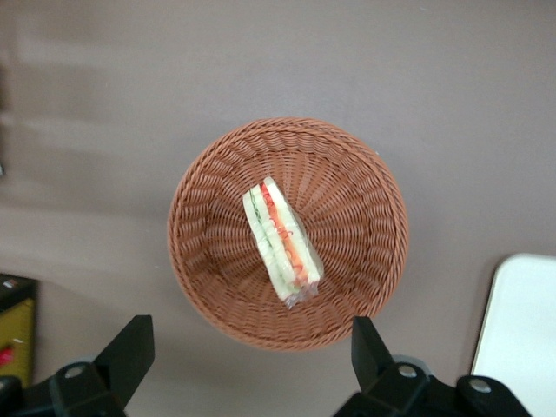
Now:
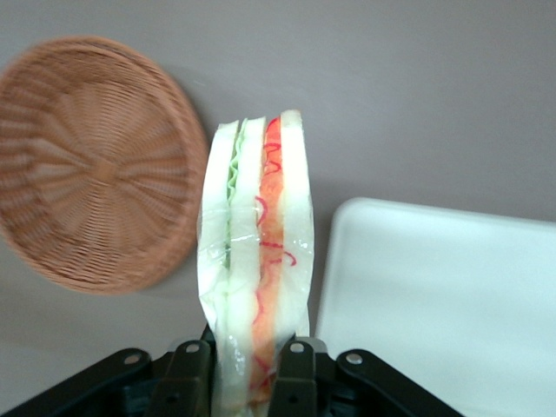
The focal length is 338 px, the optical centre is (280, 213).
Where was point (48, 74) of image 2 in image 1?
[245, 147]
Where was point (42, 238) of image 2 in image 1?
[220, 298]
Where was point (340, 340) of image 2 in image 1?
[489, 375]
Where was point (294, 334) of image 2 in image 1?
on the gripper
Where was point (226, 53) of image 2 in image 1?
[404, 127]
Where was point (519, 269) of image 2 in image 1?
out of view
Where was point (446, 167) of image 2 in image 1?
out of view
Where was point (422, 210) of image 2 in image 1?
out of view
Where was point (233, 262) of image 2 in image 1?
out of view
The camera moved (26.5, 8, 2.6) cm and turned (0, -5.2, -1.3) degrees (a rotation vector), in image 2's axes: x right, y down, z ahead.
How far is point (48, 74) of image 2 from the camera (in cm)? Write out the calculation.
Same point in image 1: (245, 147)
Lens distortion: small
Without the rotation = (245, 147) rotated by (0, 5.2, 1.3) degrees = (277, 147)
Disparity in x = 277 - 48 = 229 px
Pixels from centre = 277 - 280 = -3 px
Depth = (focal length × move right - pixels from centre × move ahead) / disparity = (338 × 26.5 - (-3) × 2.6) / 229 = (8957 - (-7.8)) / 229 = 8964.8 / 229 = 39.1 cm
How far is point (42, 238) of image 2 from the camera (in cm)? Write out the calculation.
Same point in image 1: (220, 298)
Lens distortion: small
Without the rotation = (220, 298) rotated by (0, 5.2, 1.3) degrees = (249, 296)
Disparity in x = 249 - 42 = 207 px
Pixels from centre = 249 - 280 = -31 px
Depth = (focal length × move right - pixels from centre × move ahead) / disparity = (338 × 26.5 - (-31) × 2.6) / 207 = (8957 - (-80.6)) / 207 = 9037.6 / 207 = 43.7 cm
